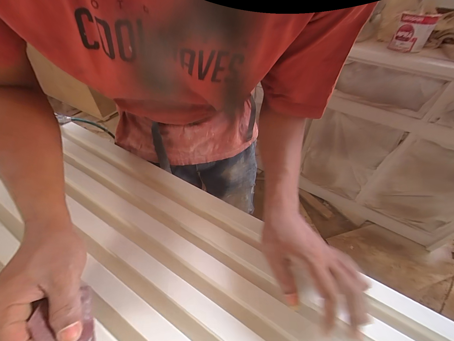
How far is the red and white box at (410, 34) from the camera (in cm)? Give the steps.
Endpoints: (387, 47), (440, 15)
Actual span ≈ 22.6 cm
Span in the image = √((440 − 387)² + (47 − 15)²) = 62 px
Focal length ≈ 210 px
Depth = focal length × actual span / span in the image = 210 × 22.6 / 62 = 76.5 cm
